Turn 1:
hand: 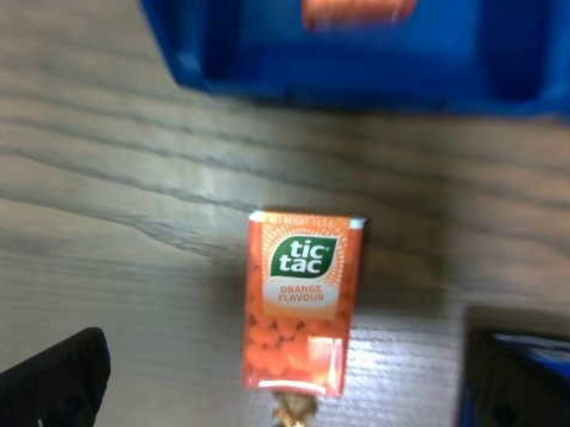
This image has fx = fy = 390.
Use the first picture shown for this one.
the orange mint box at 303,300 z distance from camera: 0.137 m
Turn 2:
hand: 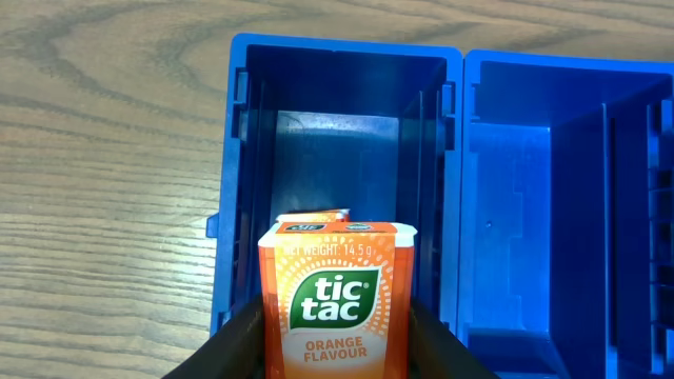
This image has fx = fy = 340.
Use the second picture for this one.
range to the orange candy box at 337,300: 0.070 m
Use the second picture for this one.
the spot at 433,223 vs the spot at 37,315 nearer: the spot at 433,223
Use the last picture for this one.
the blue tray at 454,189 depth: 0.138 m
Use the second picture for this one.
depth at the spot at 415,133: 0.187 m
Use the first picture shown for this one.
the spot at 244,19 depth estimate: 0.137 m
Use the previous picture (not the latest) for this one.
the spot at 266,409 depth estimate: 0.153 m
